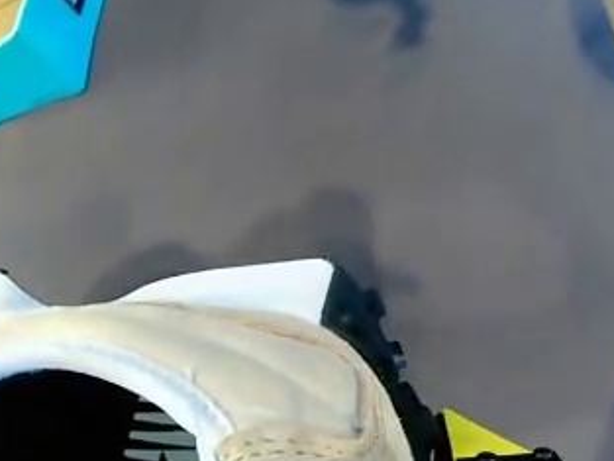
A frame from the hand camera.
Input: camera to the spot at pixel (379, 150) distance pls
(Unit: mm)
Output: Close to 381 mm.
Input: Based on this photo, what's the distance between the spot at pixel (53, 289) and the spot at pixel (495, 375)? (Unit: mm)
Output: Around 470 mm, point to point.
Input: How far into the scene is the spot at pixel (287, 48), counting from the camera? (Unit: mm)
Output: Around 399 mm.
